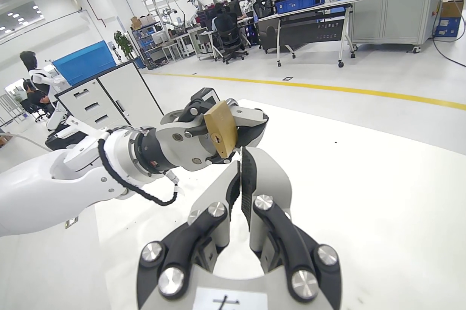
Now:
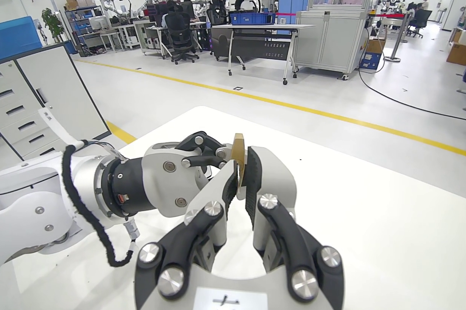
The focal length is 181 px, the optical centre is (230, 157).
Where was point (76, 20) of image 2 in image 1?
[141, 37]
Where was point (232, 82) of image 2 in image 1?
[281, 72]
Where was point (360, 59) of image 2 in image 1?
[433, 26]
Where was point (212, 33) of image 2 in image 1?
[260, 26]
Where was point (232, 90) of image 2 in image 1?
[281, 81]
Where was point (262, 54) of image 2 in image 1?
[313, 38]
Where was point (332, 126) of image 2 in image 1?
[399, 108]
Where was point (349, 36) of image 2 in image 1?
[416, 2]
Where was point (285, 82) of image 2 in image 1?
[341, 65]
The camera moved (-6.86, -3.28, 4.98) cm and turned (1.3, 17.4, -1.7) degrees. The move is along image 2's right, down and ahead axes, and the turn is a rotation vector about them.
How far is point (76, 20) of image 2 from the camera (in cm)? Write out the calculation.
In image 1: (141, 37)
Lens distortion: too large to triangulate
Depth ≈ 426.2 cm
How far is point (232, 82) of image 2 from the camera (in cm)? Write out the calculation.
In image 1: (281, 72)
Lens distortion: small
Corrected for the turn = (281, 72) rotated by (-1.3, -17.4, 1.7) degrees = (227, 81)
Shift in x = 227 - 232 = -5 px, too small to triangulate
Depth ≈ 280.1 cm
